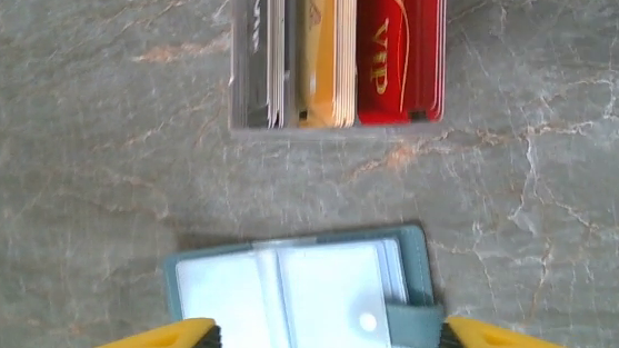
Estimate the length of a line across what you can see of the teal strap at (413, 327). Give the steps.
Actual size ≈ 2.0 cm
Edge pixels: (413, 347), (415, 307)
Size in the image = √((415 - 413)² + (347 - 307)²) = 40 px
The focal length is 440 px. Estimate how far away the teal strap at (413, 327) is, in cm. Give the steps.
Depth = focal length × actual size / size in the image = 440 × 2.0 / 40 = 22.0 cm
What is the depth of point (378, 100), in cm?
18.0
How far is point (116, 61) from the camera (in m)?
0.287
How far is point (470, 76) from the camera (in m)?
0.211
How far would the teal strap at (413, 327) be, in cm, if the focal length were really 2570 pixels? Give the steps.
Depth = focal length × actual size / size in the image = 2570 × 2.0 / 40 = 128.5 cm
